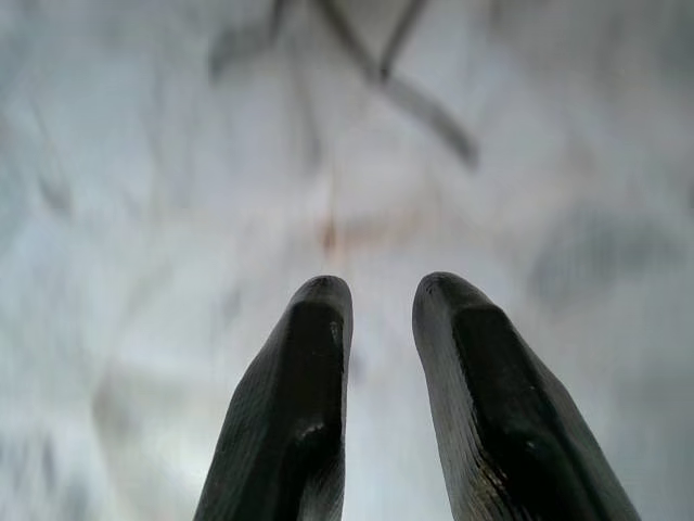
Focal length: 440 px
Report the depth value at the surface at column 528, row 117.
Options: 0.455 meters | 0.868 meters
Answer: 0.868 meters
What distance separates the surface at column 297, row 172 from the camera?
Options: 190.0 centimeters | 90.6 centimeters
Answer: 90.6 centimeters
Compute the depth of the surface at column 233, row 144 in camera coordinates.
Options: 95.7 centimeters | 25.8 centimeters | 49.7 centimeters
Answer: 95.7 centimeters
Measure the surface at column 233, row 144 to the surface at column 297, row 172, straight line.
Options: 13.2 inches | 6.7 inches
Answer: 6.7 inches
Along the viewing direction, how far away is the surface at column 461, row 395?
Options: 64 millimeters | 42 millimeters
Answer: 64 millimeters
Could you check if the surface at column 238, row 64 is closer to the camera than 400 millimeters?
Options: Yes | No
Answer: No
